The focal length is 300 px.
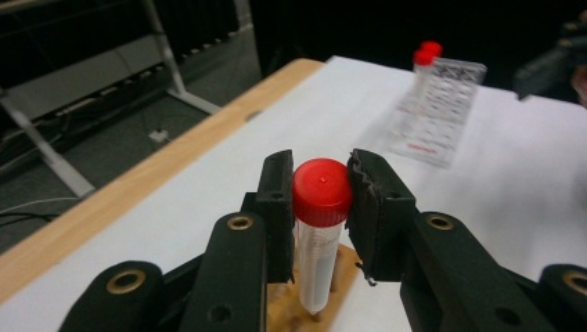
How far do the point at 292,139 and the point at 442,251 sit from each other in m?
0.406

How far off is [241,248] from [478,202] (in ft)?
1.181

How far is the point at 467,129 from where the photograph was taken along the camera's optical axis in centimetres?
44.3

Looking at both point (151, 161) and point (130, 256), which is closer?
point (130, 256)

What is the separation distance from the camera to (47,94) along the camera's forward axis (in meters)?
1.374

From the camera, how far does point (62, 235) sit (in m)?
0.382

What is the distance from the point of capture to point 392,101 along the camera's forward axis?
51.4 cm

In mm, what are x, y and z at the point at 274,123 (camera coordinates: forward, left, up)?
(494, 31, 70)

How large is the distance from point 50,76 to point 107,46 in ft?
1.404

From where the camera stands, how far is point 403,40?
1028 mm

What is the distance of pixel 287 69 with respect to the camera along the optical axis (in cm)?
68.0

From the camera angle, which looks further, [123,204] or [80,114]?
[80,114]

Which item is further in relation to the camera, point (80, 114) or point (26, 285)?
point (80, 114)

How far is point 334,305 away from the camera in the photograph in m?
0.260

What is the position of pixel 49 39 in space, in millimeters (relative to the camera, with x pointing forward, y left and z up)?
(1511, 1237, 645)

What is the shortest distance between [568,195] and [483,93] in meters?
0.233

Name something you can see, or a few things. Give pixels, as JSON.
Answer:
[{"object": "clear test tube", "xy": [317, 263]}]

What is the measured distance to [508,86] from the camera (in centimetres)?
83.7
